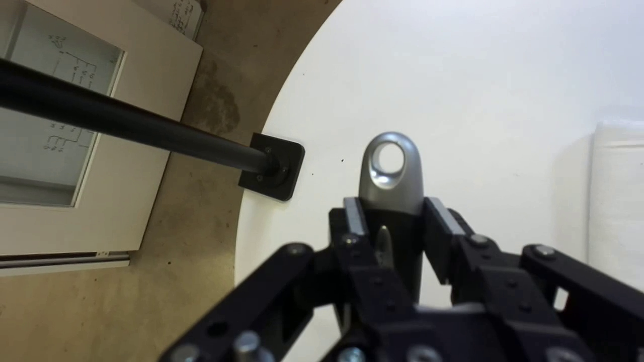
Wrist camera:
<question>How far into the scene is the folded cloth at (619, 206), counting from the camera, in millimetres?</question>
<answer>approximately 323 millimetres</answer>
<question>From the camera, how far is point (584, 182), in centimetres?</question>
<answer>approximately 34.5 centimetres</answer>
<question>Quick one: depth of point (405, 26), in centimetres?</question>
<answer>approximately 44.2 centimetres</answer>
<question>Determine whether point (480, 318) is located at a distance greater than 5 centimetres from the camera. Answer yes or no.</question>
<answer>yes</answer>
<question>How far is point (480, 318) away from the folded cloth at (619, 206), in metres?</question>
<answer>approximately 0.317 metres</answer>
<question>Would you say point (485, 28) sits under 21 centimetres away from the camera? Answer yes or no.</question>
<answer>no</answer>
